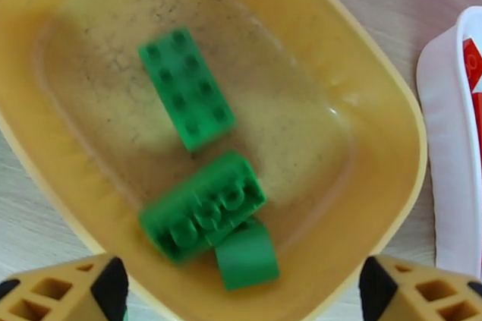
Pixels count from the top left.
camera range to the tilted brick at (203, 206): 6.2 inches
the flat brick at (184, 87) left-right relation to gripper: Left
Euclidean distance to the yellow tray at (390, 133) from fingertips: 4.8 inches
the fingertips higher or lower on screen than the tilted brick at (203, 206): Lower
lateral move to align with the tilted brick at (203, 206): Left by 0.8 inches
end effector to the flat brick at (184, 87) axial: 4.1 inches
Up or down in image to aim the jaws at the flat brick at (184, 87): Up
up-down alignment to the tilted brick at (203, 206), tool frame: Down by 1.1 inches
